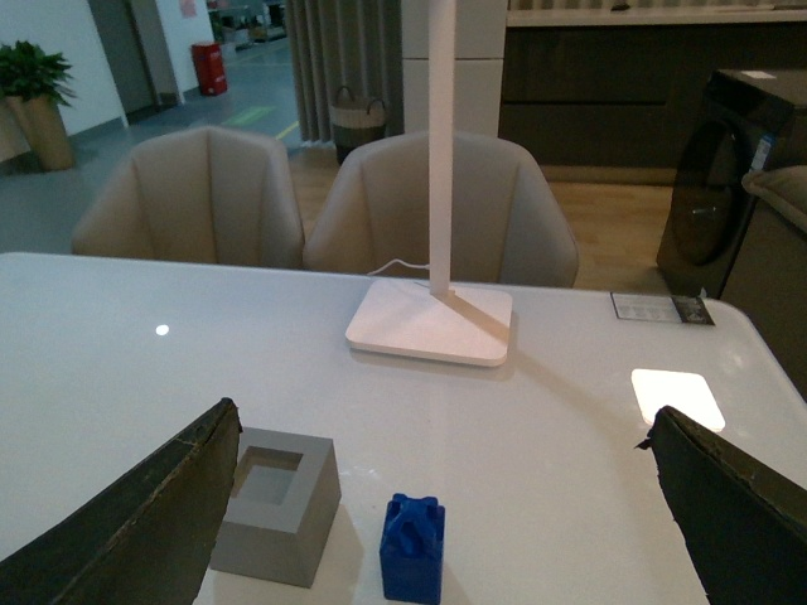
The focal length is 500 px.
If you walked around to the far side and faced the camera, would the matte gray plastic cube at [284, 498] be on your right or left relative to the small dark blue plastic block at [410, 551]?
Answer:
Right
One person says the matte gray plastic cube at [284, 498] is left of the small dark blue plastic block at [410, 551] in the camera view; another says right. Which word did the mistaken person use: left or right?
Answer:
Right
